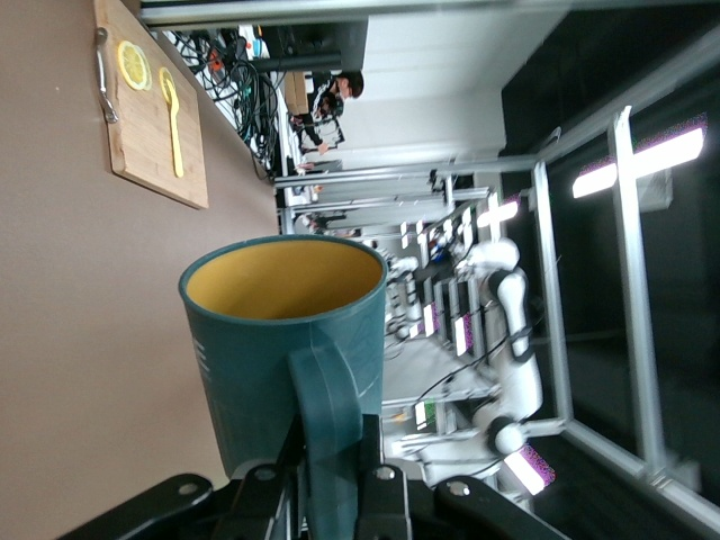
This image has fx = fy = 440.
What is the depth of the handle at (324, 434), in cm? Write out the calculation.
Real size: about 1.8 cm
Endpoints: (304, 437), (361, 429)
Apparent size = sqrt((361 - 304)^2 + (437 - 429)^2) = 58 px
Distance = focal length * real size / apparent size = 440 * 1.8 / 58 = 13.7 cm
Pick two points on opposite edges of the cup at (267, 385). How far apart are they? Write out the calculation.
Real size: about 6.7 cm
Endpoints: (203, 383), (381, 390)
Apparent size = sqrt((381 - 203)^2 + (390 - 383)^2) = 178 px
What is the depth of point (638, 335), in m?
1.360
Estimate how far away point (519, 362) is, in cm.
114.1
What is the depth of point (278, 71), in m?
1.351
